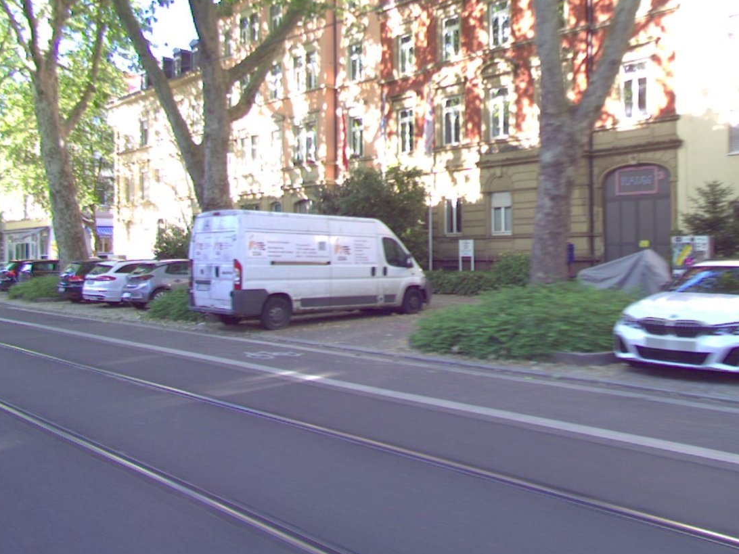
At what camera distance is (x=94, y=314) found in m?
20.9

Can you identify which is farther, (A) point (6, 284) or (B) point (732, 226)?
(A) point (6, 284)

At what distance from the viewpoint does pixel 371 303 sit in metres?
16.3

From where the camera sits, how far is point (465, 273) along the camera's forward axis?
81.1 feet

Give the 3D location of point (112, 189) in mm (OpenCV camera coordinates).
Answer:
(-22894, -7777, 64136)

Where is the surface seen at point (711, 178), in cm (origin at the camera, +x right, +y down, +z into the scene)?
(1031, -287, 1914)

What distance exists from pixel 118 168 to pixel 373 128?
2792 cm

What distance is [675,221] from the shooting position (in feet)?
66.1

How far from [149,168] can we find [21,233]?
26.0m

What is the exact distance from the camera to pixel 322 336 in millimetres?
13680

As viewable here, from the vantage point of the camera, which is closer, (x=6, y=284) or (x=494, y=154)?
(x=494, y=154)

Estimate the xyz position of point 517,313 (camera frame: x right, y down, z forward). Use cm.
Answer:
(222, 54, 999)

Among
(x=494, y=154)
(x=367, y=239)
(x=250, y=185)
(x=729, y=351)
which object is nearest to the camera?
(x=729, y=351)

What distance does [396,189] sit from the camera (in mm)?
25170

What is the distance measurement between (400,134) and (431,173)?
3299 millimetres

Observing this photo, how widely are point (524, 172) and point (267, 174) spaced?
637 inches

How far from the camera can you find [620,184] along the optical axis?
2171 centimetres

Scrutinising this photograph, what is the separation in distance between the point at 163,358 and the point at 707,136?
16.6 meters

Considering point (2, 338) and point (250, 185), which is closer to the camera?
point (2, 338)

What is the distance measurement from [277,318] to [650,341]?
8.55 meters

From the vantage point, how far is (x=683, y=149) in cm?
1980

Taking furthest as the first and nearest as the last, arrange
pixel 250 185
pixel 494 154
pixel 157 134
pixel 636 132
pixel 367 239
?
pixel 157 134 > pixel 250 185 > pixel 494 154 > pixel 636 132 > pixel 367 239

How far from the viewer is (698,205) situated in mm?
19492
